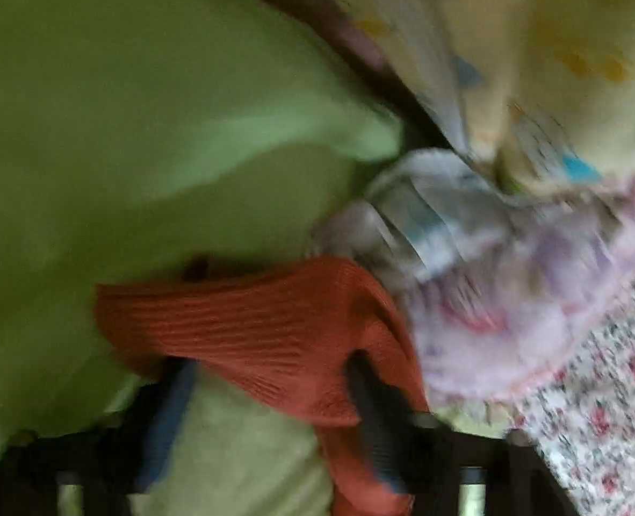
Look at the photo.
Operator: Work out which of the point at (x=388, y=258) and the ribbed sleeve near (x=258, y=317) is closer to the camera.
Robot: The ribbed sleeve near (x=258, y=317).
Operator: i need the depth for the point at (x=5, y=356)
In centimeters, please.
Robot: 5.9 centimeters.
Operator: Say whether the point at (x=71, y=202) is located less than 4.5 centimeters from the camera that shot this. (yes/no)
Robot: No.
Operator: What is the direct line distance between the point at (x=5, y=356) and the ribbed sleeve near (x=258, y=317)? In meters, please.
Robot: 0.078 meters.
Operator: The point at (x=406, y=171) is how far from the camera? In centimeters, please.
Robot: 17.7 centimeters.
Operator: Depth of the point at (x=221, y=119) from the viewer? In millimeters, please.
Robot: 106 millimeters.
